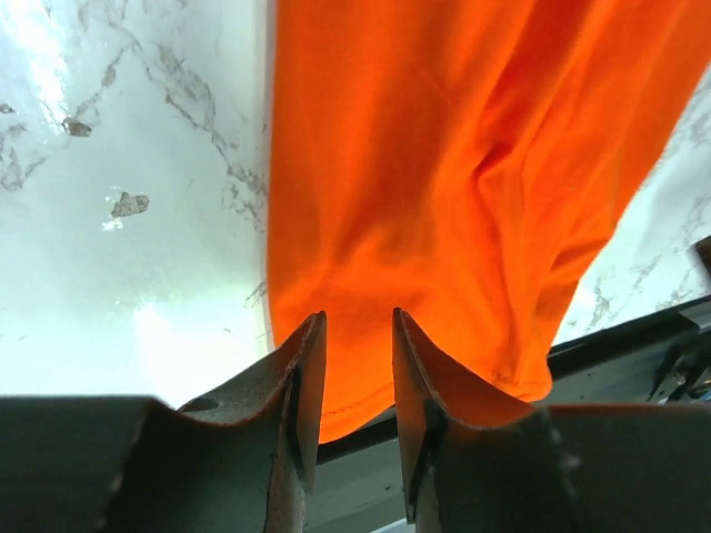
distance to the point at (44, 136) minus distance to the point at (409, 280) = -6.3 centimeters.
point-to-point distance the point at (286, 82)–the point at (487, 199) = 8.2 centimeters.
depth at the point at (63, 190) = 11.9 centimeters.
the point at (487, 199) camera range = 16.0 centimeters.
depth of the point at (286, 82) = 12.4 centimeters.
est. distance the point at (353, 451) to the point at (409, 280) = 13.8 centimeters.
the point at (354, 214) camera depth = 15.5 centimeters.
